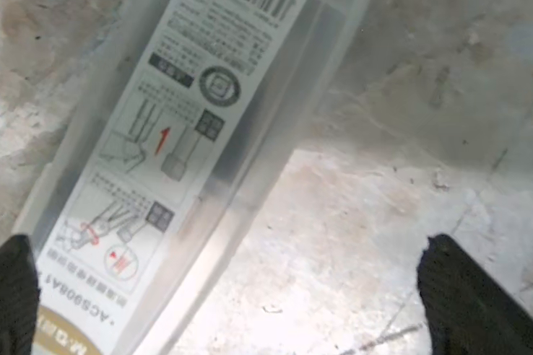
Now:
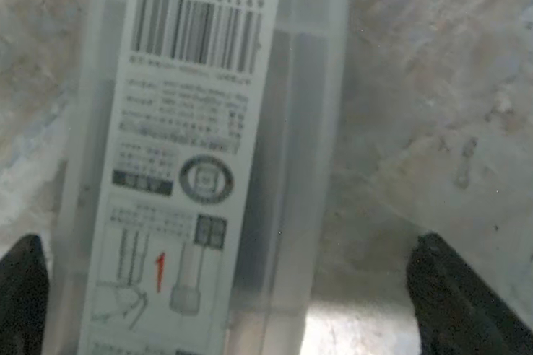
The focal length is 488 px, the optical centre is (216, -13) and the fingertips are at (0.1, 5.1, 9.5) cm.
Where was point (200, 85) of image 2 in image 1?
[239, 15]
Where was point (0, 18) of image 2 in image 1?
out of view
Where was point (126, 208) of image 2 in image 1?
[152, 85]
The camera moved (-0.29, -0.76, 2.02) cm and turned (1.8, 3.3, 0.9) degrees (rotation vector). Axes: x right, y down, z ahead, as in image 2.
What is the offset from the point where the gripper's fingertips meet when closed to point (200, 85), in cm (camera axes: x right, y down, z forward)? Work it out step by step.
In image 1: (239, 15)
Lens distortion: small
Without the rotation = (239, 15) rotated by (-1.8, -3.3, -0.9) degrees = (211, 30)
Shift in y = 30 − 85 = -55 px
Pixels from centre = 30 − (-13) = 43 px
Depth = (focal length × move down − pixels from centre × move ahead) / shift = (488 × (-0.76) − 43 × 2.02) / (-55) = (-370.88 − 86.86) / (-55) = -457.74 / (-55) = 8.3 cm
Right of the camera = (x − centre x) × depth / focal length = (200 − 216) × 8.3 / 488 = -0.3 cm
Down from the camera = (y − centre y) × depth / focal length = (85 − (-13)) × 8.3 / 488 = 1.7 cm
From the fingertips = (right, down, depth) − fingertips = (-0.3, 1.7, 8.3) − (0.1, 5.1, 9.5) = (-0.4, -3.4, -1.2) cm
Is that point where the fingertips would close? no
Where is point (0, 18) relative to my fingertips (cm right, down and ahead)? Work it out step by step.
In image 1: out of view, so can't triangulate
Depth by eye ≈ 9.9 cm
Right of the camera = (x − centre x) × depth / focal length = (0 − 216) × 9.9 / 488 = -4.4 cm
Down from the camera = (y − centre y) × depth / focal length = (18 − (-13)) × 9.9 / 488 = 0.6 cm
From the fingertips = (right, down, depth) − fingertips = (-4.4, 0.6, 9.9) − (0.1, 5.1, 9.5) = (-4.5, -4.5, 0.4) cm
Is that point where the fingertips would close? no
